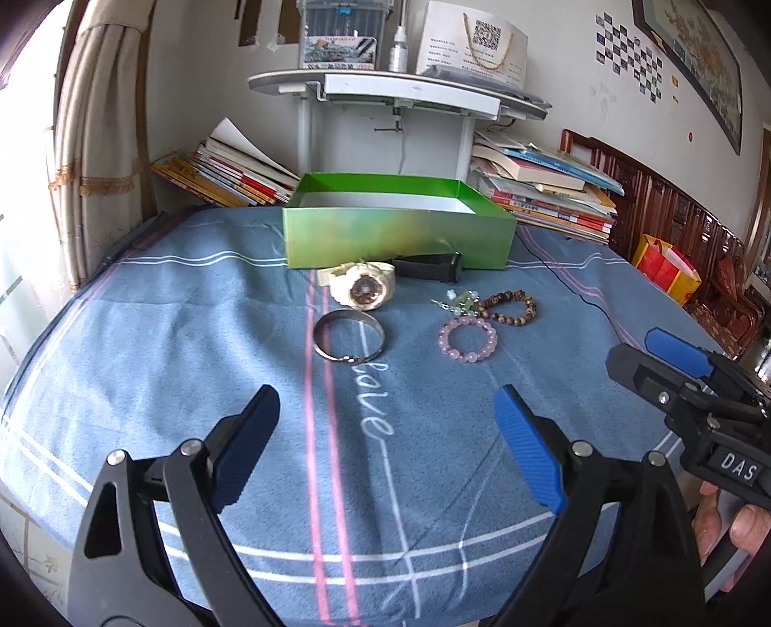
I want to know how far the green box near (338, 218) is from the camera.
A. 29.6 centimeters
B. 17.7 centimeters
A
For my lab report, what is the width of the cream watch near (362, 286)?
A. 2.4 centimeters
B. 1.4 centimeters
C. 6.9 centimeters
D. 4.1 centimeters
D
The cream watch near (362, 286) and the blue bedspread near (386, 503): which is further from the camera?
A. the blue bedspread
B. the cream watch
B
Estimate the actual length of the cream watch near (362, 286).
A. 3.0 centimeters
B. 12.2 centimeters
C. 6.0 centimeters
C
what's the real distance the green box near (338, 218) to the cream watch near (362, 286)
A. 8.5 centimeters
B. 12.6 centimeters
A
